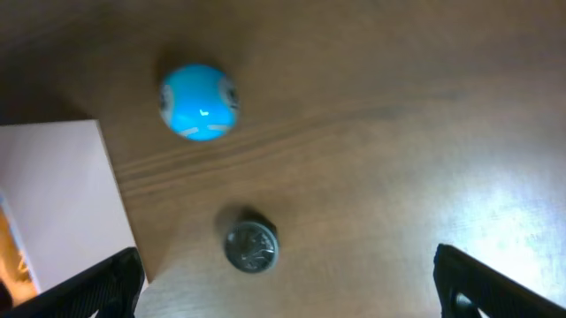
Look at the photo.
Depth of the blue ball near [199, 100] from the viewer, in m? ~0.209 m
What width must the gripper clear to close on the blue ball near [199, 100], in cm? ~5.6 cm
